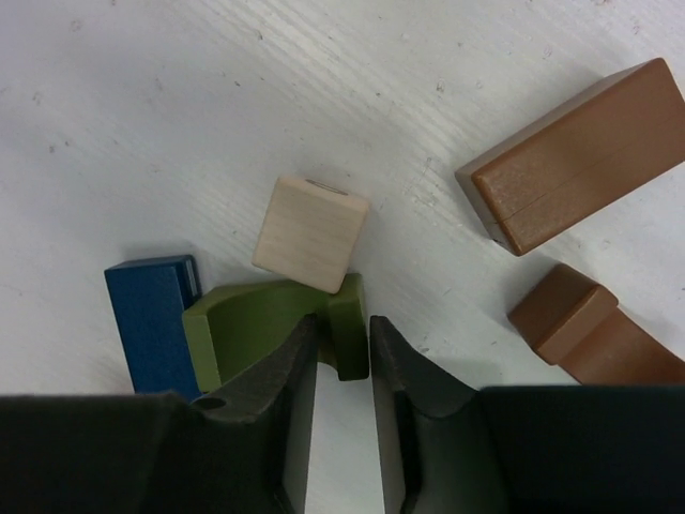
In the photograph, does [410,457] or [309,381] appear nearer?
[410,457]

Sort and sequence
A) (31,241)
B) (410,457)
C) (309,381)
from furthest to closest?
(31,241), (309,381), (410,457)

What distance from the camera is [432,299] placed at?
15.8cm

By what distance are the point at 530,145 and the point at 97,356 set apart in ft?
0.597

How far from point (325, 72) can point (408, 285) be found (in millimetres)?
81

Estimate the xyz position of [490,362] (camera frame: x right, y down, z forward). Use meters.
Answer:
(0.054, 0.038, 0.162)

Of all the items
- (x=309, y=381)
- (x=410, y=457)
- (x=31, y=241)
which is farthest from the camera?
(x=31, y=241)

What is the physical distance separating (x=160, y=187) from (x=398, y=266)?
0.308ft

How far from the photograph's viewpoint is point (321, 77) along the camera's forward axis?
0.144 meters

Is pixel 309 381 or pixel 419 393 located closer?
pixel 419 393

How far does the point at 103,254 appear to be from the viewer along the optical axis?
0.541ft

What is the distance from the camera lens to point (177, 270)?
0.495 ft

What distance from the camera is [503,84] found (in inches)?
5.50

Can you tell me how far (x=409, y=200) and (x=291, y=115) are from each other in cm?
5.1

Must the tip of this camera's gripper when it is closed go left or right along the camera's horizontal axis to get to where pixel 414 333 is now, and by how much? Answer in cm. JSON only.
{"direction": "right", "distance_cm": 2.6}

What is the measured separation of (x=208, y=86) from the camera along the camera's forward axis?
148 millimetres

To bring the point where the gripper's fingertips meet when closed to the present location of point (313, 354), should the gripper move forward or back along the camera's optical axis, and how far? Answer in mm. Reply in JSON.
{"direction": "back", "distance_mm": 25}

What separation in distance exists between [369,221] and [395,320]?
3.9 centimetres

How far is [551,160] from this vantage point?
0.118m

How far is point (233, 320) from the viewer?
149 millimetres

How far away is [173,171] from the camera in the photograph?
0.155m

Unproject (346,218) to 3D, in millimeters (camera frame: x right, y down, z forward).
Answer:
(-1, -14, 128)

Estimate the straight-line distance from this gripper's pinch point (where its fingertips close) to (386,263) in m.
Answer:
0.024

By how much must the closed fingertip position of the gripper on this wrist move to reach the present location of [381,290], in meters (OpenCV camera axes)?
(0.013, -0.008, 0.010)

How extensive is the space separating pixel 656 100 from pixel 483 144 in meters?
0.049

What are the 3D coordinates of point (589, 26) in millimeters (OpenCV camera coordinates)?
(77, -76, 134)

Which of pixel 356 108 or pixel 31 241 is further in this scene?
pixel 31 241
